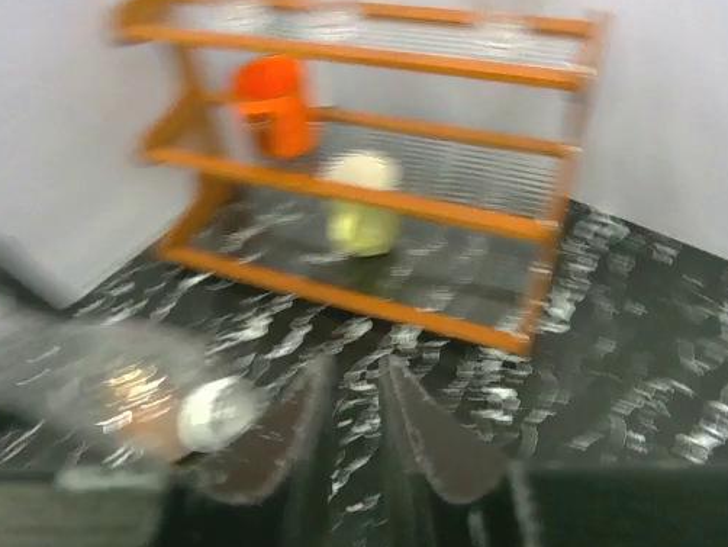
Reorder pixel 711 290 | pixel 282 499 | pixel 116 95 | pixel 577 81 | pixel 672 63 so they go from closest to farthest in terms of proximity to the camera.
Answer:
pixel 282 499, pixel 577 81, pixel 672 63, pixel 711 290, pixel 116 95

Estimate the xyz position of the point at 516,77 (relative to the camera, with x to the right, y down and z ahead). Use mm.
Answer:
(128, -164, 480)

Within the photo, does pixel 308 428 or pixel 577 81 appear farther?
pixel 577 81

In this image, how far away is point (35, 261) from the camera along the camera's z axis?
75.9 centimetres

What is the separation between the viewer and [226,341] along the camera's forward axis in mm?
692

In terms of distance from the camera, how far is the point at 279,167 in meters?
0.656

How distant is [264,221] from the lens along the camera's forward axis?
823mm

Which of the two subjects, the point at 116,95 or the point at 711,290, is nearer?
the point at 711,290

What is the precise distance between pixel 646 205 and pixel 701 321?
0.165 m

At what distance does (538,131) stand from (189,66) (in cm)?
45.2

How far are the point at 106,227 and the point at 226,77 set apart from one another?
0.277 meters

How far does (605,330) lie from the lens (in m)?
0.649

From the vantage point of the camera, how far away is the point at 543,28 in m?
0.526

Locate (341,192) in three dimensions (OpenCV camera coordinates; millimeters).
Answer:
(-24, -86, 608)

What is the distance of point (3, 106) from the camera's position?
64.9 cm

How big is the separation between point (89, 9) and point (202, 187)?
252 millimetres

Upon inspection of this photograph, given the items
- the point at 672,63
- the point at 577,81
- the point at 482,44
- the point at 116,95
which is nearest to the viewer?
the point at 577,81

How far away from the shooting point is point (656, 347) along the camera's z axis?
62.8cm

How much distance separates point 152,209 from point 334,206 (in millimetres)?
361

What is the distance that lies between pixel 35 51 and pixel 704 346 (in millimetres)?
825

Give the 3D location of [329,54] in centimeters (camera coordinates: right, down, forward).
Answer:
(-3.2, -20.5, 53.6)

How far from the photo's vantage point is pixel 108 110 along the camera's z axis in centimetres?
74.8

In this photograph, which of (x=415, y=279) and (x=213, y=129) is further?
(x=213, y=129)
